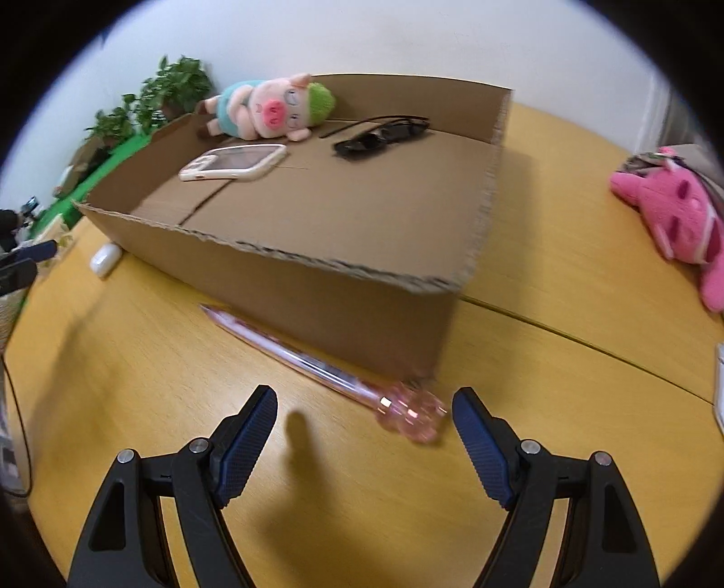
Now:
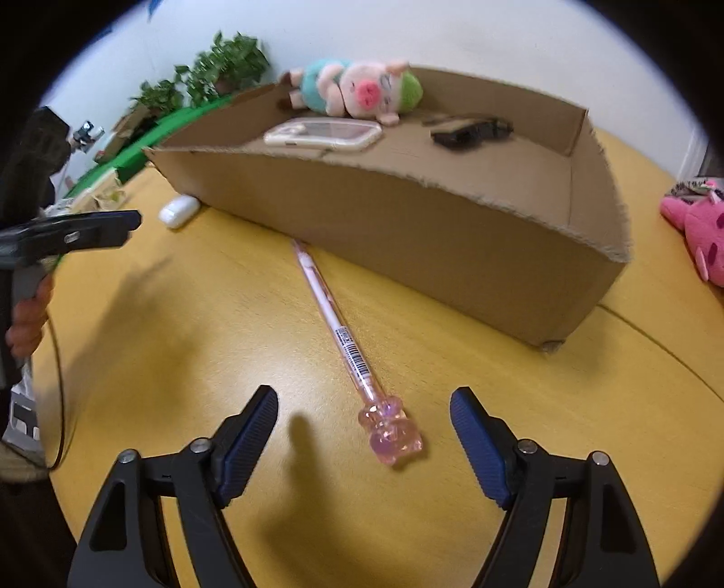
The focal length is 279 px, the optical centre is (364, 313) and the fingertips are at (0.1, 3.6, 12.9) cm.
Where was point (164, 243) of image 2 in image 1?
[94, 290]
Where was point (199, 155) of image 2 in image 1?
[108, 216]
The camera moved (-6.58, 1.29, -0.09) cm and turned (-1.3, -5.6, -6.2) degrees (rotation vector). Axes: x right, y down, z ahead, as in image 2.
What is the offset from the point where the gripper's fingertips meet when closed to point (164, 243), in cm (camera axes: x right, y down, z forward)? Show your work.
Match in image 1: (94, 290)
Lens distortion: too large to triangulate
Depth by eye ≈ 22.9 cm
Right of the camera ≈ -20.9 cm
Down from the camera ≈ -7.4 cm
From the fingertips = (right, down, depth) - fingertips = (-20.9, -7.4, 22.9) - (0.1, 3.6, 12.9) = (-21.0, -11.0, 10.0) cm
Would the fingertips close on that exact spot? no
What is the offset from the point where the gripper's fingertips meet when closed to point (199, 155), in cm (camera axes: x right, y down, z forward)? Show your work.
Match in image 1: (108, 216)
Lens distortion: too large to triangulate
Depth by eye ≈ 15.9 cm
Right of the camera ≈ -12.5 cm
Down from the camera ≈ -12.0 cm
From the fingertips = (right, down, depth) - fingertips = (-12.5, -12.0, 15.9) - (0.1, 3.6, 12.9) = (-12.6, -15.6, 3.0) cm
Would the fingertips close on that exact spot? no
